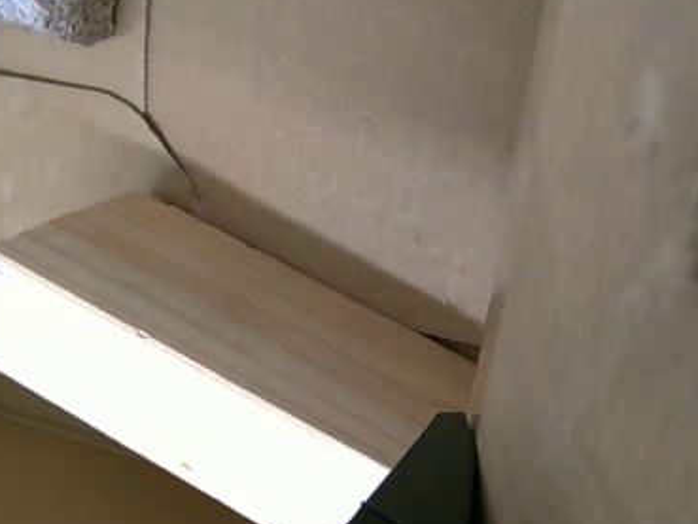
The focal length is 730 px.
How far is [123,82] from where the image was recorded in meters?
0.269

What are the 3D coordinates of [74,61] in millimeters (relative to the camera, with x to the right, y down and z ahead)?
(-96, -70, 275)

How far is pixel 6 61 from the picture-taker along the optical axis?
284 millimetres

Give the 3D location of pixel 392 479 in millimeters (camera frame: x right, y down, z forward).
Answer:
(5, 24, 79)

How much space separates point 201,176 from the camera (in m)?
0.259

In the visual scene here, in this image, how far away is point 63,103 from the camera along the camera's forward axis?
10.99 inches

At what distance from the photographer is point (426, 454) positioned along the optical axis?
86mm

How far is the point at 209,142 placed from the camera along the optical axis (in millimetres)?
255

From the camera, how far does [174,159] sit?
10.33 inches

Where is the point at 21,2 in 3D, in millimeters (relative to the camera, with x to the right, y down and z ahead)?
(-97, -77, 235)

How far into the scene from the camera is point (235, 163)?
25.2 cm

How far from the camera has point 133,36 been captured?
26.2cm
